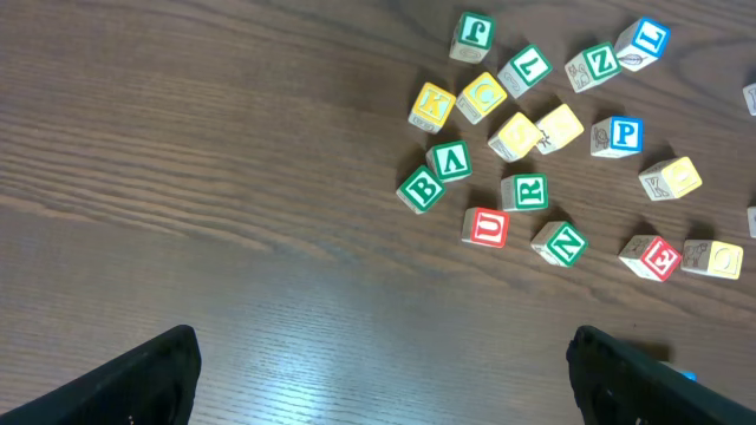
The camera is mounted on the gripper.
- the block at (712,257) left/right of gripper: right
- the cube at (644,39) left/right of gripper: right
